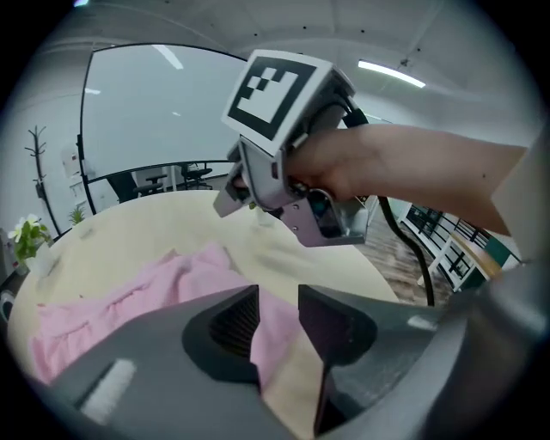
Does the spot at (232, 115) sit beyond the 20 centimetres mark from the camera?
No.
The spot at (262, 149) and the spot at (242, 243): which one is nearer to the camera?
The spot at (262, 149).
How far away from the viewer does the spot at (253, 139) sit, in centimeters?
~9.4 centimetres.
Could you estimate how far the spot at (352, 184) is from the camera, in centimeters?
~10.8 centimetres.
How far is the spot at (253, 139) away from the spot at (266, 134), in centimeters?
~1.3 centimetres.
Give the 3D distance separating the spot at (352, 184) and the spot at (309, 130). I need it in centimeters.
~6.3 centimetres.
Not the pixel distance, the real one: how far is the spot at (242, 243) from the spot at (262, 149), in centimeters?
~22.3 centimetres.
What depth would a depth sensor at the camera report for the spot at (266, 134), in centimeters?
~8.8 centimetres.
